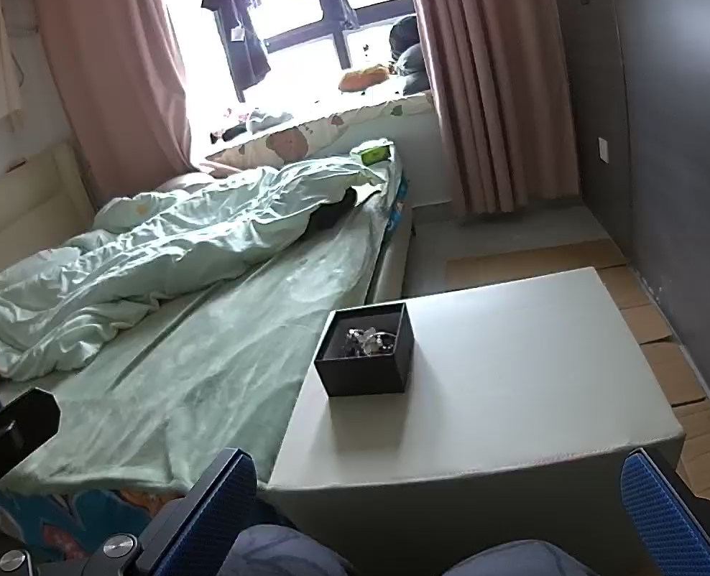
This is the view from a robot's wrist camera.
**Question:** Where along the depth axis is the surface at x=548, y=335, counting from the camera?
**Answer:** about 526 millimeters

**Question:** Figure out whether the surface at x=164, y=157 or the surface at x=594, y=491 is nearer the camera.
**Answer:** the surface at x=594, y=491

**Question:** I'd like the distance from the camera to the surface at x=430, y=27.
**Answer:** about 1598 millimeters

